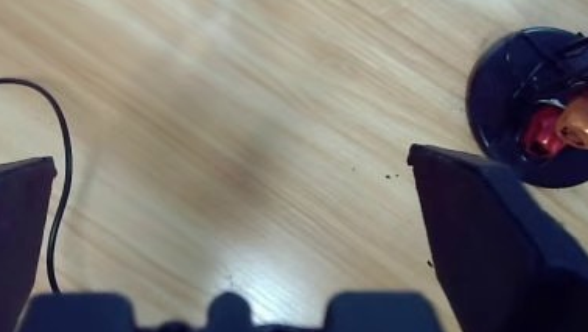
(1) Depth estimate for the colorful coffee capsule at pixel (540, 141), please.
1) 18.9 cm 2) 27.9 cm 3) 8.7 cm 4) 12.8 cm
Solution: 2) 27.9 cm
